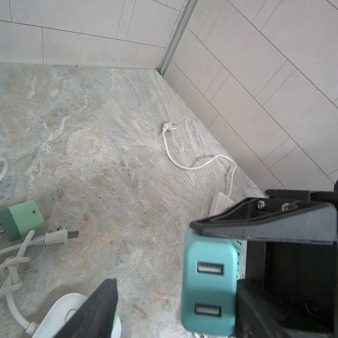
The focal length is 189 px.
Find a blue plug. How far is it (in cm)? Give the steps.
Location: (207, 281)
Edge pixels: (182, 281), (236, 284)
Size in pixels = sqrt((236 - 182)^2 + (284 - 281)^2) = 54 px
Real size: about 2.6 cm
Depth = focal length * real size / size in pixels = 189 * 2.6 / 54 = 9.1 cm
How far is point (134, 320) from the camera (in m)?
0.298
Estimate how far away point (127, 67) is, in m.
0.711
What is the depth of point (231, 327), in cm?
8.8
